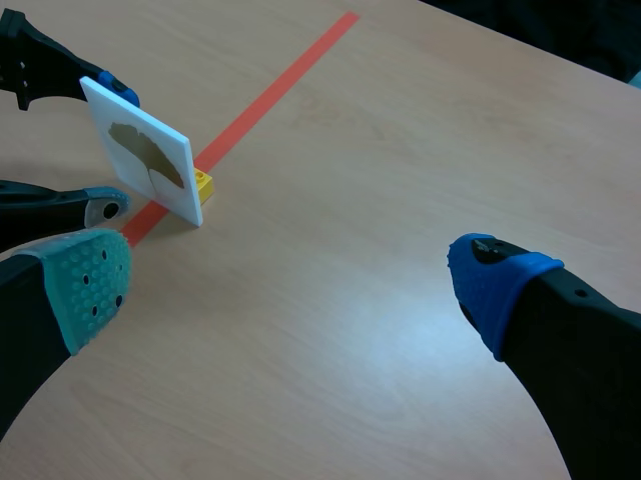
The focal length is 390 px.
(1) Does the surface at (204, 392) appear deeper in the image than the surface at (448, 331)? Answer yes or no.
Solution: No
(2) What's the 3D distance the surface at (35, 137) to the surface at (346, 443)?
Solution: 38.0 cm
(3) In this photo, does the surface at (35, 137) lie less than 60 cm from the point the shot was taken from? Answer yes or no.
Solution: Yes
(4) closest to cam between the surface at (346, 443) and the surface at (15, 98)?
Solution: The surface at (346, 443)
(5) What depth would a depth sensor at the camera report for the surface at (233, 271)?
Solution: 31.9 cm
(6) If I'm looking through this camera, how far away is the surface at (576, 265)?
Solution: 36.4 cm
(7) Q: distance between the surface at (448, 331) and the surface at (233, 271)?
Solution: 18.0 cm
